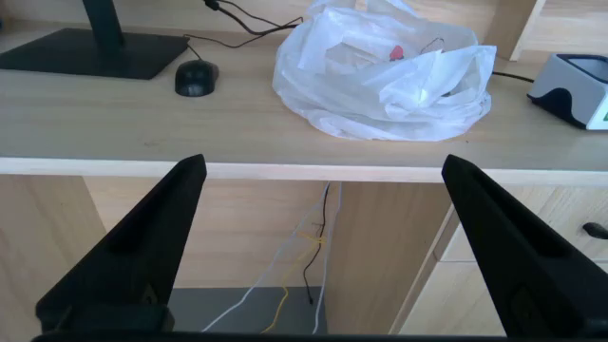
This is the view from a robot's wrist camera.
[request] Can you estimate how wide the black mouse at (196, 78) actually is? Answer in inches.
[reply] Measured across, the black mouse at (196, 78) comes to 2.1 inches.
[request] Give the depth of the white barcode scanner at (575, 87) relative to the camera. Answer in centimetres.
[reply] The white barcode scanner at (575, 87) is at a depth of 41.2 centimetres.
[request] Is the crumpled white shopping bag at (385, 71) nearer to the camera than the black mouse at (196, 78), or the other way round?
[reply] Looking at the black mouse at (196, 78) and the crumpled white shopping bag at (385, 71), the camera sits closer to the crumpled white shopping bag.
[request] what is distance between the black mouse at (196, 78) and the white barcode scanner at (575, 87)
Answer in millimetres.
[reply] Measured point to point, the black mouse at (196, 78) and the white barcode scanner at (575, 87) are 501 millimetres apart.
